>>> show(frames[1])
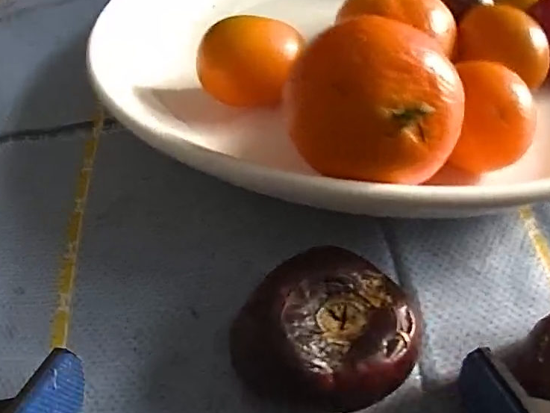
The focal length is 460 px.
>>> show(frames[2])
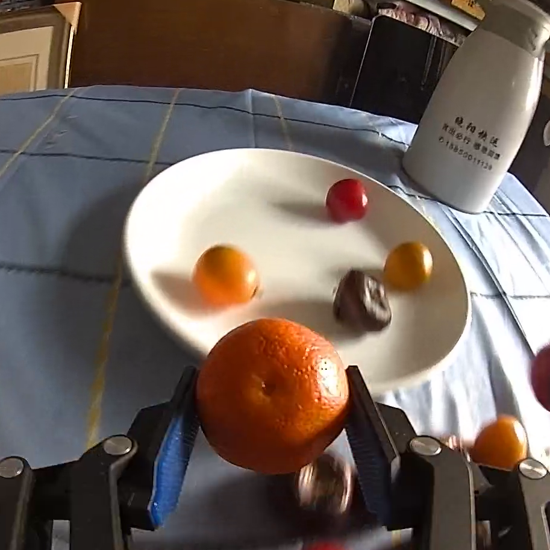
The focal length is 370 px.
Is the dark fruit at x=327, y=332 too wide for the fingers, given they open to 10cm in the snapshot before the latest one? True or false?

False

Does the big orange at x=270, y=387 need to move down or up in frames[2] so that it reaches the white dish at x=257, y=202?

up

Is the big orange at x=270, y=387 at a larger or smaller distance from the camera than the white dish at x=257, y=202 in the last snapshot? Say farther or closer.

closer

